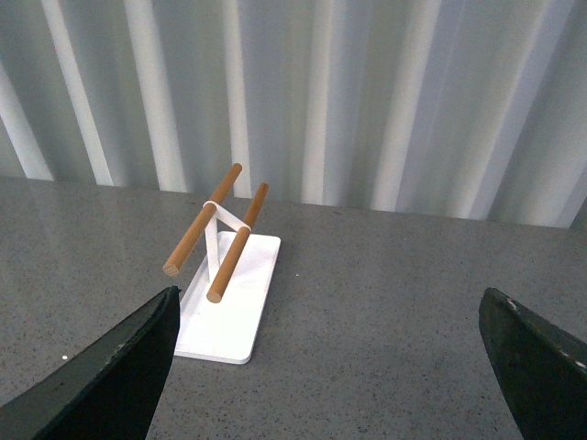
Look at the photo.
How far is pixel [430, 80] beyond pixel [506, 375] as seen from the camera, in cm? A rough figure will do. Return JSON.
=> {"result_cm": 51}
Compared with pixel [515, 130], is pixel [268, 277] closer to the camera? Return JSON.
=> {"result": true}
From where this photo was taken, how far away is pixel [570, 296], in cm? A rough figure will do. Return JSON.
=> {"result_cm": 54}
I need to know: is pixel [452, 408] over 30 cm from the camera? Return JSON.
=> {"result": true}
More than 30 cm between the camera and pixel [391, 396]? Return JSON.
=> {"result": true}
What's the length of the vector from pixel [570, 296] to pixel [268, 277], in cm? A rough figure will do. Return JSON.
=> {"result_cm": 45}
